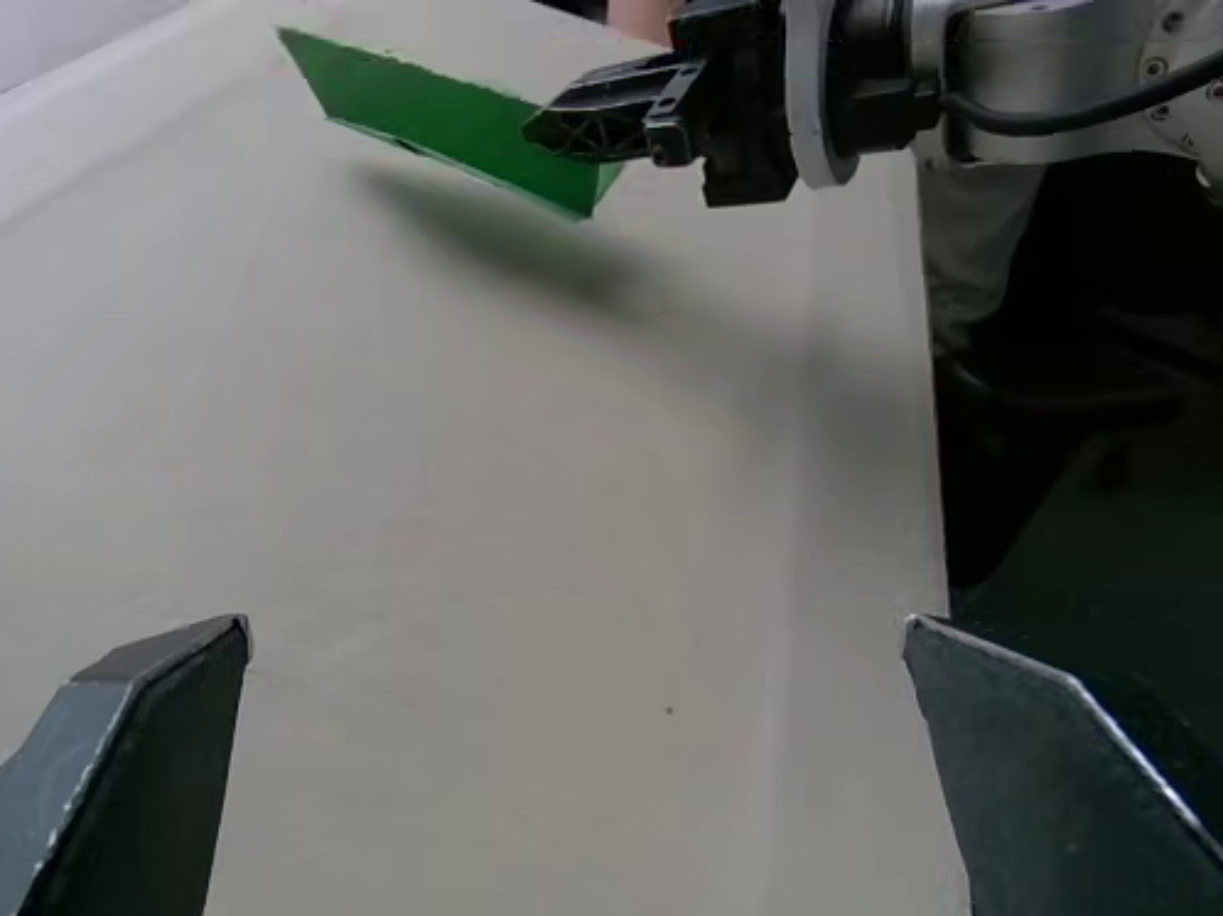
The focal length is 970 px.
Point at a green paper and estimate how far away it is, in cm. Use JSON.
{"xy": [450, 121], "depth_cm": 37.6}
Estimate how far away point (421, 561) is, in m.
0.263
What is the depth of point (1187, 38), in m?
0.267
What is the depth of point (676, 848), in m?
0.217
